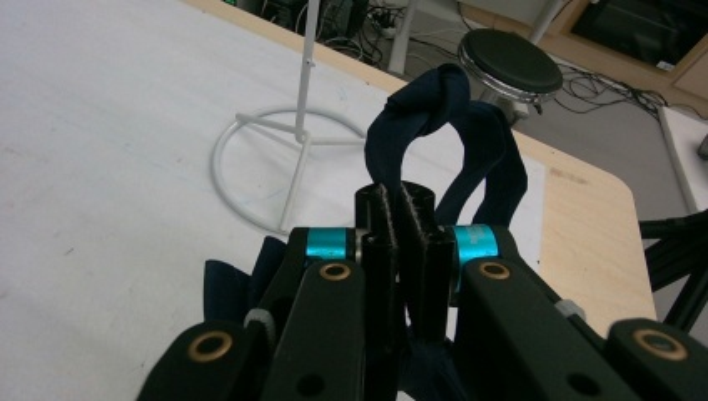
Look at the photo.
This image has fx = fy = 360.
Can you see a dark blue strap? yep
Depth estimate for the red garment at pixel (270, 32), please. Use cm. no red garment in this image
